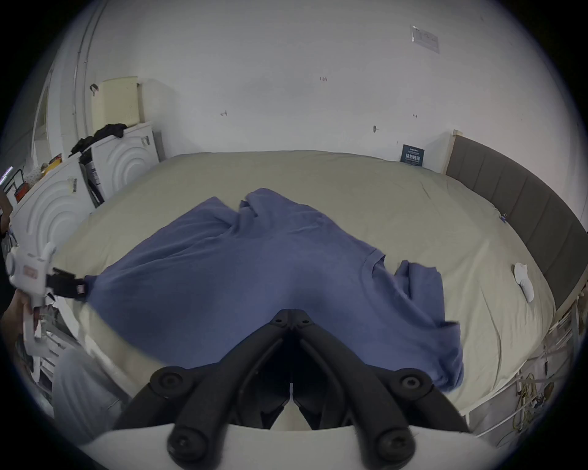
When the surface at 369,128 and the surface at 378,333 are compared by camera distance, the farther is the surface at 369,128.
